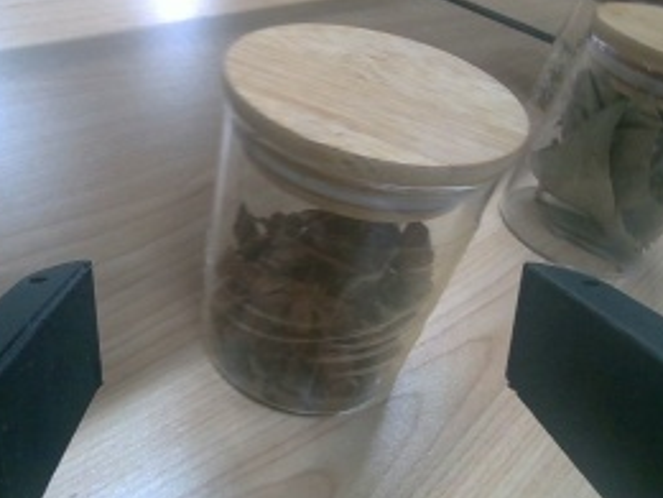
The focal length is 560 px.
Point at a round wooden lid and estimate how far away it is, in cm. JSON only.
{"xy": [378, 111], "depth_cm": 11.3}
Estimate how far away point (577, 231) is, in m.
0.222
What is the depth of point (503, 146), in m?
0.110
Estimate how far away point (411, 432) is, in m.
0.158
